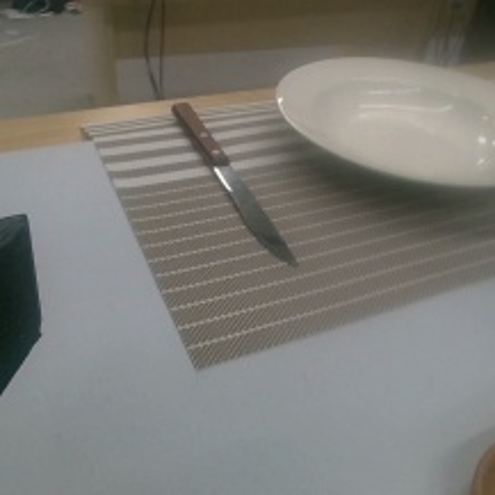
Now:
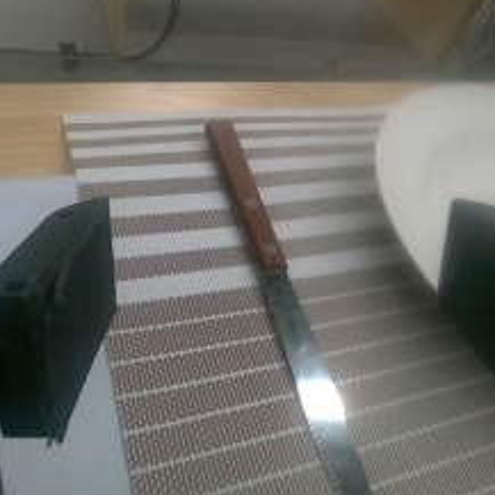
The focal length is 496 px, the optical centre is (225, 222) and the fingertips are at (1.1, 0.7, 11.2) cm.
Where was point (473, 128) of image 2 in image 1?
[342, 79]
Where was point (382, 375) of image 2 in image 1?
[295, 203]
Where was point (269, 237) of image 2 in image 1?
[214, 147]
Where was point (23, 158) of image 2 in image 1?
[59, 140]
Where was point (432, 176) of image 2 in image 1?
[319, 107]
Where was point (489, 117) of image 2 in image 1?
[352, 72]
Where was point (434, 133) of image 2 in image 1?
[316, 83]
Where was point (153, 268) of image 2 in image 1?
[147, 172]
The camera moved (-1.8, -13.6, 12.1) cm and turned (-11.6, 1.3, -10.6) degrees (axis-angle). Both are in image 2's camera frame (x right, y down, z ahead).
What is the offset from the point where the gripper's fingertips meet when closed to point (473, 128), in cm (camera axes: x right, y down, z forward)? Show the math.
Match in image 1: (342, 79)
Lens distortion: small
Corrected for the turn = (342, 79) rotated by (11.6, -1.3, 10.6) degrees = (375, -11)
Shift in y = -11 − 128 = -139 px
Pixels from centre = -11 − 222 = -233 px
Depth = (focal length × move down − pixels from centre × move ahead) ÷ shift = (496 × (-13.6) − (-233) × 12.1) ÷ (-139) = (-6745.6 − (-2819.3)) ÷ (-139) = -3926.3 ÷ (-139) = 28.2 cm
Right of the camera ≈ 14.2 cm
Down from the camera ≈ -5.4 cm
From the fingertips = (right, down, depth) − fingertips = (14.2, -5.4, 28.2) − (1.1, 0.7, 11.2) = (13.1, -6.1, 17.0) cm
Would the fingertips close on that exact spot? no
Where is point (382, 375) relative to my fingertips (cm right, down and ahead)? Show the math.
Match in image 1: (295, 203)
Lens distortion: small
Corrected for the turn = (295, 203) rotated by (11.6, -1.3, 10.6) degrees = (297, 114)
Shift in y = 114 − 375 = -261 px
Pixels from centre = 114 − 222 = -108 px
Depth = (focal length × move down − pixels from centre × move ahead) ÷ shift = (496 × (-13.6) − (-108) × 12.1) ÷ (-261) = (-6745.6 − (-1306.8)) ÷ (-261) = -5438.8 ÷ (-261) = 20.8 cm
Right of the camera = (x − centre x) × depth ÷ focal length = (382 − 225) × 20.8 ÷ 496 = 6.6 cm
Down from the camera = (y − centre y) × depth ÷ focal length = (375 − 222) × 20.8 ÷ 496 = 6.4 cm
From the fingertips = (right, down, depth) − fingertips = (6.6, 6.4, 20.8) − (1.1, 0.7, 11.2) = (5.5, 5.7, 9.6) cm
Would the fingertips close on that exact spot? no
